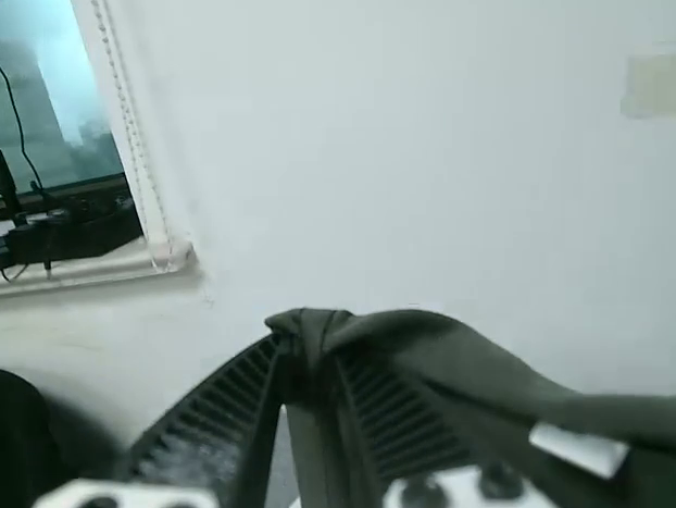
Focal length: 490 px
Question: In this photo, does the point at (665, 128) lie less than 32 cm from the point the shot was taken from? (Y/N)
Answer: N

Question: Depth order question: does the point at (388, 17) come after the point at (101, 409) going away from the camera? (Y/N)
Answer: N

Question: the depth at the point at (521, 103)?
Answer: Around 51.4 cm.

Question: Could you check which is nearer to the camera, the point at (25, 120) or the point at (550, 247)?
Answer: The point at (550, 247) is in front.

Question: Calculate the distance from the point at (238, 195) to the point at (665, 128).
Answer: Around 46.9 cm.

